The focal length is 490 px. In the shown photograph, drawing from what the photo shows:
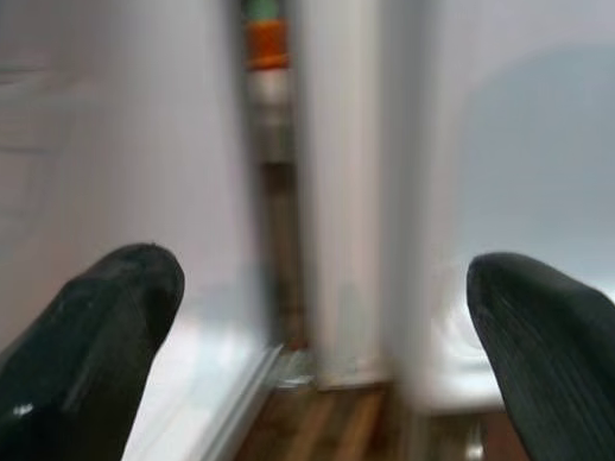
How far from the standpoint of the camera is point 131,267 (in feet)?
0.265

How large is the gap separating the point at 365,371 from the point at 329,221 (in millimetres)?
109

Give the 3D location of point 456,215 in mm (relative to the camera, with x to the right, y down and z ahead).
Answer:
(74, -8, 246)

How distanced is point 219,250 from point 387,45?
0.156 m

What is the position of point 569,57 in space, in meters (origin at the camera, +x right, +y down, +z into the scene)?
(0.118, -0.078, 0.221)

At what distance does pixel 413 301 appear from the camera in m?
0.267

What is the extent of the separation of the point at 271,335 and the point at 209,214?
3.78 inches

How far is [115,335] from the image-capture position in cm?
6.9

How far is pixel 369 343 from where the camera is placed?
301 millimetres

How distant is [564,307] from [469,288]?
32mm

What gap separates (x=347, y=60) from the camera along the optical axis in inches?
8.88

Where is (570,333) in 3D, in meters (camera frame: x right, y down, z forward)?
(0.036, 0.014, 0.069)

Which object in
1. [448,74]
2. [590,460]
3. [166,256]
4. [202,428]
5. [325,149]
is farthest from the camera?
[202,428]

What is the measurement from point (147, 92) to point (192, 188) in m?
0.060

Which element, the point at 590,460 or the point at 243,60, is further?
the point at 243,60

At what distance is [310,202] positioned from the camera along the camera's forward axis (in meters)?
0.267

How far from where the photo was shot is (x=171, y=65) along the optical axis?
0.254 m

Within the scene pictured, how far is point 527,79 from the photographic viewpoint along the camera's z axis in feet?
0.753

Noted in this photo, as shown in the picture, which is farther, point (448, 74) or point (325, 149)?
point (325, 149)

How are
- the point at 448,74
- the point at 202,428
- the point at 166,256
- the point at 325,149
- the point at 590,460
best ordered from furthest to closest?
1. the point at 202,428
2. the point at 325,149
3. the point at 448,74
4. the point at 166,256
5. the point at 590,460

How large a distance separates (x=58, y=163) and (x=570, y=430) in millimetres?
319

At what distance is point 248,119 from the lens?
25.8 cm

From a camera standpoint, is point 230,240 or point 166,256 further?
point 230,240
